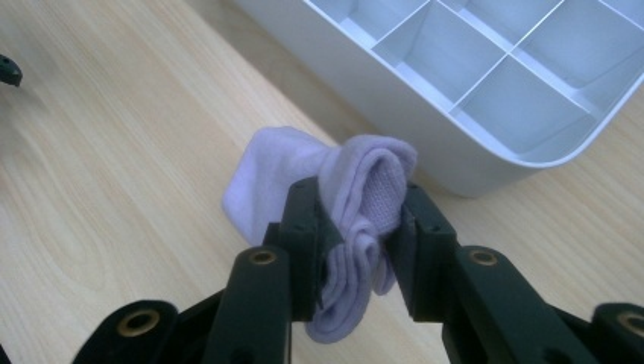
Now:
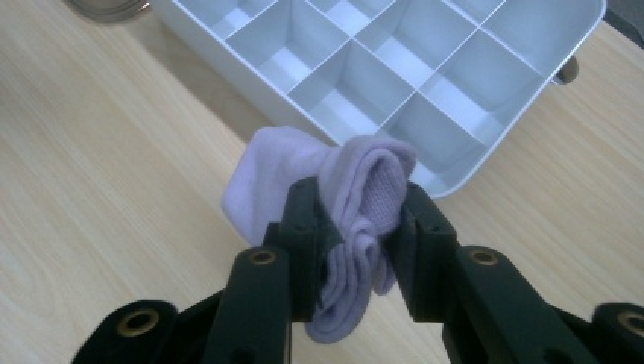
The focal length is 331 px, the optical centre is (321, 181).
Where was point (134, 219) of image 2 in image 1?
[188, 192]
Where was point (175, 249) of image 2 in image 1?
[231, 225]
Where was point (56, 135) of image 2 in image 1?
[112, 104]
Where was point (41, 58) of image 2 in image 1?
[99, 27]
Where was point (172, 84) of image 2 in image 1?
[230, 54]
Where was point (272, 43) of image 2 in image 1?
[337, 11]
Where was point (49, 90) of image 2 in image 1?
[106, 58]
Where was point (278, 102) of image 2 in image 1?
[357, 61]
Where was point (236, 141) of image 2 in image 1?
[296, 114]
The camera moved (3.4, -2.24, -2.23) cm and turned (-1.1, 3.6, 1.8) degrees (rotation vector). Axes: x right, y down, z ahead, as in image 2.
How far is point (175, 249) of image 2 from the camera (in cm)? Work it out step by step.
Match in image 1: (231, 225)
Lens distortion: small
With the camera's turn undone = (231, 225) rotated by (1.1, -3.6, -1.8) degrees = (210, 223)
Disparity in x = 210 − 175 = 35 px
Pixels from centre = 210 − 321 = -111 px
Depth = (focal length × move right − pixels from centre × move ahead) / disparity = (331 × 3.4 − (-111) × (-2.23)) / 35 = (1125.4 − 247.53) / 35 = 877.87 / 35 = 25.1 cm
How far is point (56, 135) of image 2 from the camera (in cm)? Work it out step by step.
Match in image 1: (112, 104)
Lens distortion: small
With the camera's turn undone = (112, 104) rotated by (1.1, -3.6, -1.8) degrees = (78, 101)
Disparity in y = 101 − 135 = -34 px
Pixels from centre = 101 − 181 = -80 px
Depth = (focal length × move down − pixels from centre × move ahead) / disparity = (331 × (-2.24) − (-80) × (-2.23)) / (-34) = (-741.44 − 178.4) / (-34) = -919.84 / (-34) = 27.1 cm
